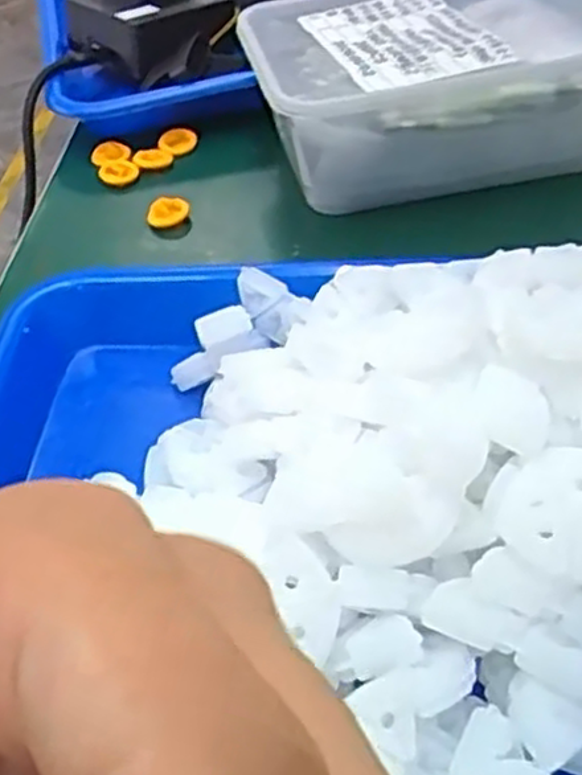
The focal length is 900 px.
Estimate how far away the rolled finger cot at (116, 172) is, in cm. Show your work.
Opposite edges: (96, 172), (140, 172)
True span ≈ 2.2 cm
Span in pixels = 140 - 96 = 44 px
Distance = focal length · true span / span in pixels = 900 · 2.2 / 44 = 45.0 cm
